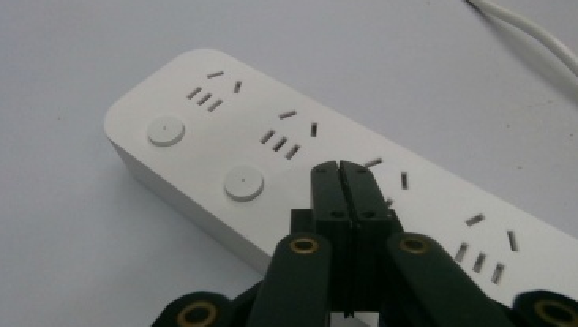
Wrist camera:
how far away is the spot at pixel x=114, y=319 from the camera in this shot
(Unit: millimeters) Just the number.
132
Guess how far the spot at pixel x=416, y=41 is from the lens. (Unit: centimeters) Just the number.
22
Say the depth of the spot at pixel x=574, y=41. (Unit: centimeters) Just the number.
22
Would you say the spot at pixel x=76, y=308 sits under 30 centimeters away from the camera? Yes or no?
yes
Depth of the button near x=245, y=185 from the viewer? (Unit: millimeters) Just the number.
128
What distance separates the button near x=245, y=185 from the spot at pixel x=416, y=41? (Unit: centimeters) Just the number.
16
